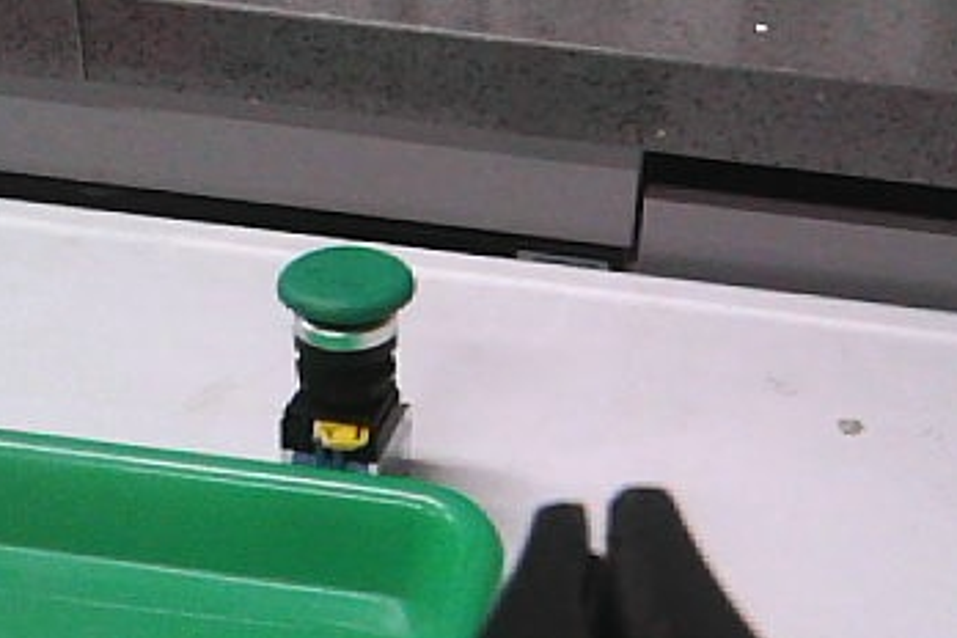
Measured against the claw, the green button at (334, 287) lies left.
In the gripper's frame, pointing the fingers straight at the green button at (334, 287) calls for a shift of 0.076 m to the left and 0.077 m down.
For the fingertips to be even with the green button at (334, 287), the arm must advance 0.250 m.
